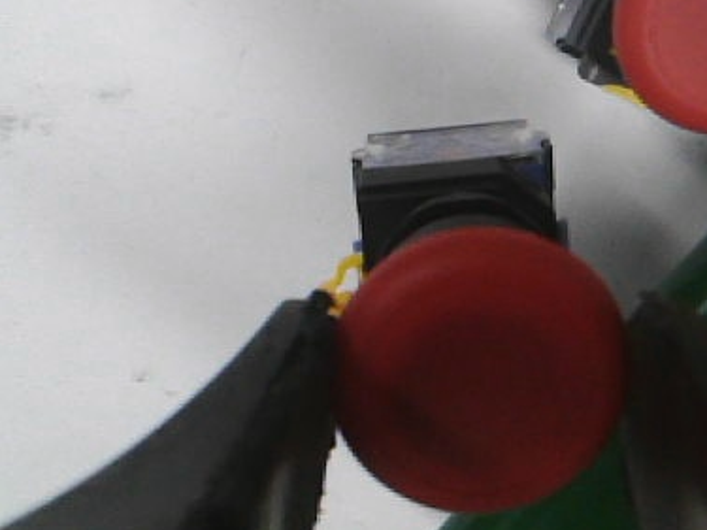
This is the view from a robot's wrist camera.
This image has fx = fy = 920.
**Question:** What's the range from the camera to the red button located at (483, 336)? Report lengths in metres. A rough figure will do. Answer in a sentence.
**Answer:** From where the picture was taken, the red button located at (483, 336) is about 0.12 metres away.

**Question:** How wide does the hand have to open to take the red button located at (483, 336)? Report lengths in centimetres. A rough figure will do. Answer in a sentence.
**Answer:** The breadth of the red button located at (483, 336) is about 4 centimetres.

